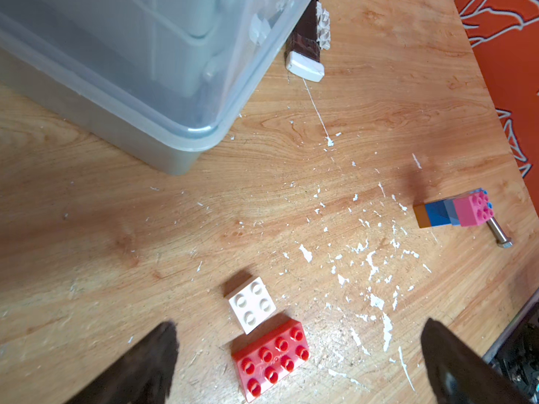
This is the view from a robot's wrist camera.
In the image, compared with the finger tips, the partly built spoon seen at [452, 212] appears higher.
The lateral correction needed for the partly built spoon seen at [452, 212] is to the right.
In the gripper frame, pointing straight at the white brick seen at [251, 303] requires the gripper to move down.
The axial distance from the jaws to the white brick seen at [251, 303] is 0.09 m.
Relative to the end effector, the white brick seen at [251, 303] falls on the left.
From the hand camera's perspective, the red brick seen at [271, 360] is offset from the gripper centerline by 0.13 m down.
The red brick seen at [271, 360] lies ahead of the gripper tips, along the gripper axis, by 0.07 m.
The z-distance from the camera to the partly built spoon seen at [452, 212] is 0.31 m.
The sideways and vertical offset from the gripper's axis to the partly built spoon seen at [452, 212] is 0.19 m right and 0.07 m down.
